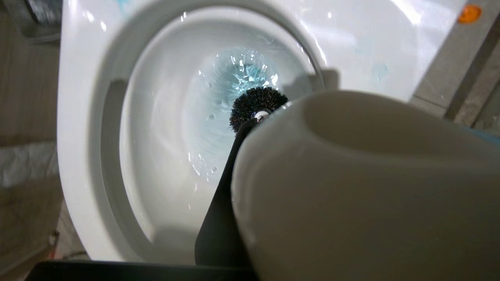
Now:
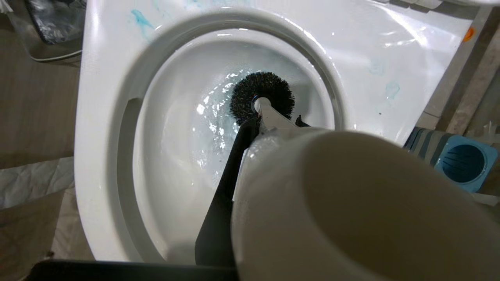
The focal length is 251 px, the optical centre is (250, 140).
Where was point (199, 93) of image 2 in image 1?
[190, 76]
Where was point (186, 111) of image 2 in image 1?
[177, 94]
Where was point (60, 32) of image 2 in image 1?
[53, 14]
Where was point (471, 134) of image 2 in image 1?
[479, 126]
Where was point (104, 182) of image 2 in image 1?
[87, 162]
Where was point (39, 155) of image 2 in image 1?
[41, 137]
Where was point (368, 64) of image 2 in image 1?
[355, 43]
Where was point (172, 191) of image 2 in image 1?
[160, 175]
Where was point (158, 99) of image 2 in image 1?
[144, 80]
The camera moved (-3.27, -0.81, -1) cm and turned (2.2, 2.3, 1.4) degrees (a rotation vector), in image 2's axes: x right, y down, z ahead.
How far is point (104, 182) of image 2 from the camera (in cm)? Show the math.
Match in image 1: (87, 162)
Lens distortion: small
With the camera's turn undone = (87, 162) rotated by (-2.2, -2.3, -1.4) degrees = (72, 177)
Shift in x = 72 - 104 = -32 px
Pixels from centre = 72 - 250 = -178 px
Depth = (focal length · move right - pixels from centre · move ahead) / shift = (251 · (-3.27) - (-178) · (-1)) / (-32) = (-820.77 - 178) / (-32) = -998.77 / (-32) = 31.2 cm
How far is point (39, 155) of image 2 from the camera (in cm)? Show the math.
Match in image 1: (41, 137)
Lens distortion: small
With the camera's turn undone = (41, 137) rotated by (-2.2, -2.3, -1.4) degrees = (23, 152)
Shift in x = 23 - 39 = -16 px
Pixels from centre = 23 - 250 = -227 px
Depth = (focal length · move right - pixels from centre · move ahead) / shift = (251 · (-3.27) - (-227) · (-1)) / (-16) = (-820.77 - 227) / (-16) = -1047.77 / (-16) = 65.5 cm
